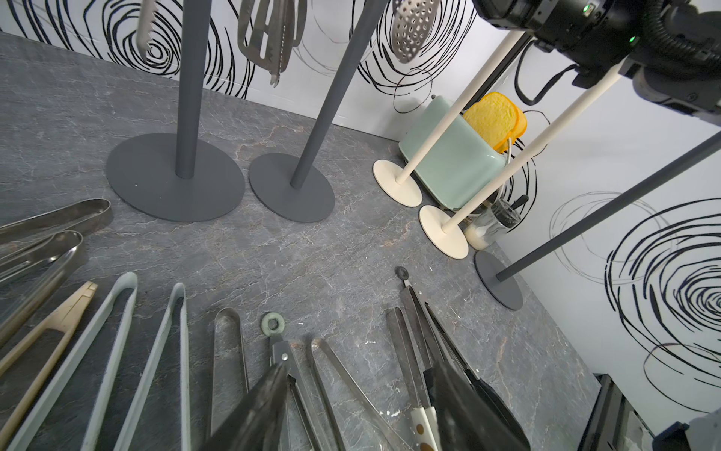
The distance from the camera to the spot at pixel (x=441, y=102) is 58.6 cm.
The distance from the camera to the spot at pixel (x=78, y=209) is 22.4 cm.
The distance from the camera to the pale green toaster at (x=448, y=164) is 58.2 cm.
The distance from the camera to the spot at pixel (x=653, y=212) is 51.5 cm.
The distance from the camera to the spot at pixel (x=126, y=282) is 21.5 cm.
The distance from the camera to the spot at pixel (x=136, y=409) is 17.7 cm.
